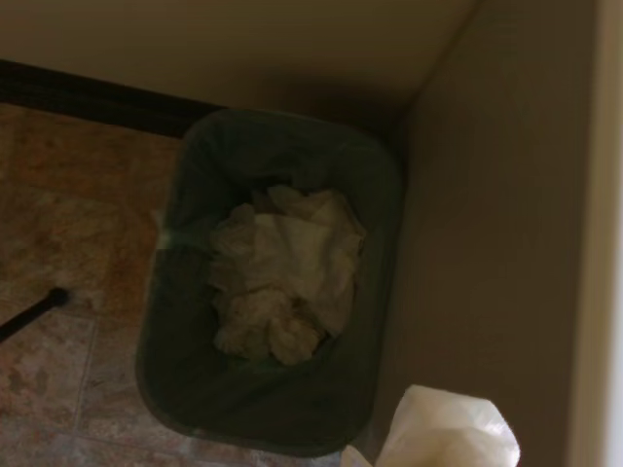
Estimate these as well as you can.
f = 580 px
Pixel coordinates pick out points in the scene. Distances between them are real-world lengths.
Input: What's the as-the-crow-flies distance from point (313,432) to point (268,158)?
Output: approx. 34.5 centimetres
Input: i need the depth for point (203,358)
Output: approx. 82.3 centimetres
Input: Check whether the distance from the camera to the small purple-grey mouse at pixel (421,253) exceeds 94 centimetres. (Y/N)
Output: not in frame
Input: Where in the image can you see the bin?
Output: (164,388)
